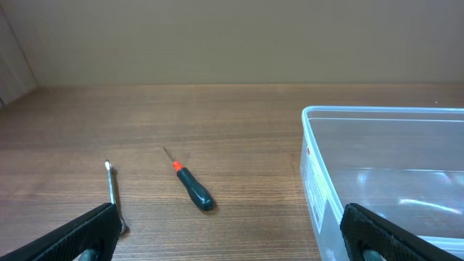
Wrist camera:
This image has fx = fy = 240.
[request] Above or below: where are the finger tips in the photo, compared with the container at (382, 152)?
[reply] Below.
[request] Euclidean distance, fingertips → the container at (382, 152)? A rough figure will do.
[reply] 31 cm.
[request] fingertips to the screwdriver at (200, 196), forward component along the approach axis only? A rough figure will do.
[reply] 16 cm.
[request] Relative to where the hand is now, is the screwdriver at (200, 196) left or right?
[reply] Left.
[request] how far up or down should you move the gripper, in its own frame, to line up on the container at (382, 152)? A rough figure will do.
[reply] 10 cm down.
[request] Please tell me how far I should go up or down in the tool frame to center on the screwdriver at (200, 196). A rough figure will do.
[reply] 13 cm down.
